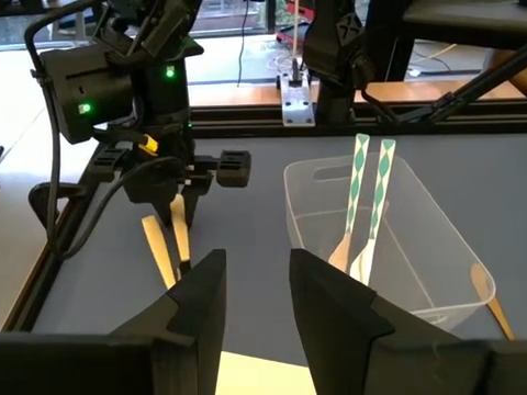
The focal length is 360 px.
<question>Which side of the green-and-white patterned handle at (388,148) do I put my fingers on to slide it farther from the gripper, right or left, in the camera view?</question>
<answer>left</answer>
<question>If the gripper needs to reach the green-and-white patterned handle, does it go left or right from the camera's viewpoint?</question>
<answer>right</answer>
